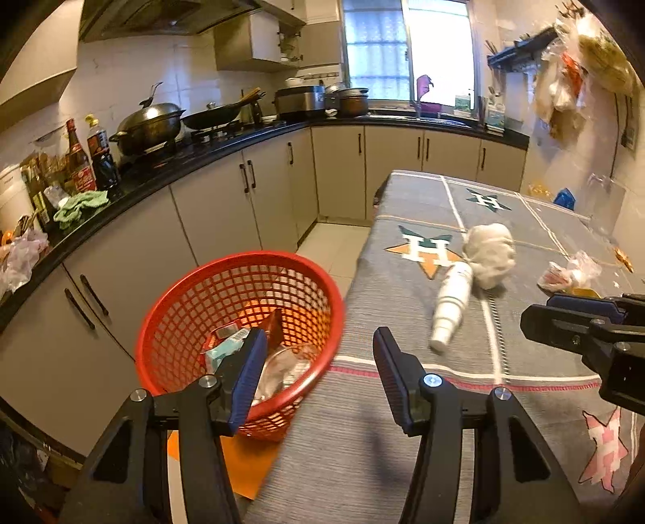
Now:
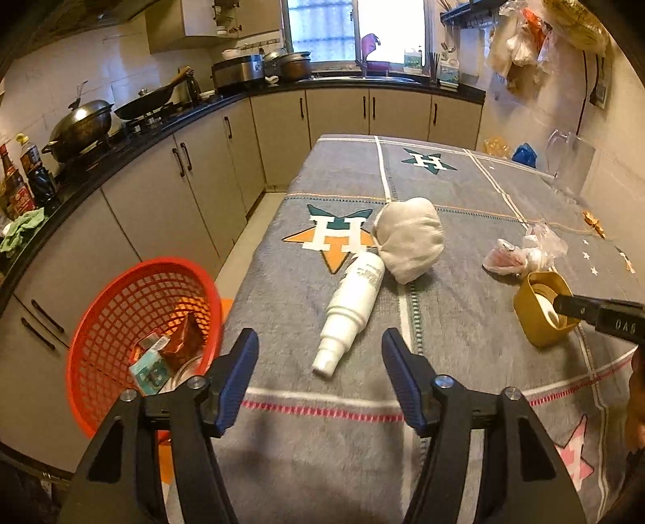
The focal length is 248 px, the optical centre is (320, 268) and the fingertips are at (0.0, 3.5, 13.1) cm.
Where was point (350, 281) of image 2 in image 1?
[453, 280]
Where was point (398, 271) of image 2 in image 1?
[483, 278]
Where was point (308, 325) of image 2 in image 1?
[419, 313]
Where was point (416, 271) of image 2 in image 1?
[496, 278]
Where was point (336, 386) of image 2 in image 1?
[446, 361]
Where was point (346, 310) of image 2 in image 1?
[455, 299]
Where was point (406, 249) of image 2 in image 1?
[491, 260]
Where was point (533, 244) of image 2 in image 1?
[575, 266]
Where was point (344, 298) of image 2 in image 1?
[451, 291]
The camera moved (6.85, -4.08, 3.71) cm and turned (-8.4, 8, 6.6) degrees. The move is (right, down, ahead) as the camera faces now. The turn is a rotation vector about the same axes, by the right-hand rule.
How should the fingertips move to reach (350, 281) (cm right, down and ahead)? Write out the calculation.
Same point in image 1: (453, 280)
Lens distortion: too large to triangulate
Estimated depth: about 17.5 cm
Right of the camera = (x - centre x) * depth / focal length = (350 - 320) * 17.5 / 248 = 2.1 cm
Down from the camera = (y - centre y) * depth / focal length = (281 - 268) * 17.5 / 248 = 0.9 cm
From the fingertips = (right, down, depth) - fingertips = (2.1, 0.9, 17.5) - (0.0, 3.5, 13.1) = (2.1, -2.6, 4.4) cm
If I closed now, would that point be between the fingertips? no
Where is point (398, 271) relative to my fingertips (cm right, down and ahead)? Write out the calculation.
Same point in image 1: (483, 278)
Lens distortion: large, but it mostly cancels out here
Corrected for the turn = (483, 278) rotated by (8.4, -8, -6.6) degrees = (437, 226)
Shift in y = 226 - 271 = -45 px
Pixels from centre = 226 - 268 = -42 px
Depth = (focal length * move down - pixels from centre * move ahead) / shift = (248 * (-4.08) - (-42) * 3.71) / (-45) = (-1011.84 - (-155.82)) / (-45) = -856.02 / (-45) = 19.0 cm
Right of the camera: about 6.2 cm
Down from the camera: about 0.3 cm
From the fingertips = (right, down, depth) - fingertips = (6.2, 0.3, 19.0) - (0.0, 3.5, 13.1) = (6.2, -3.2, 5.9) cm
If I closed now, would that point be between the fingertips? no
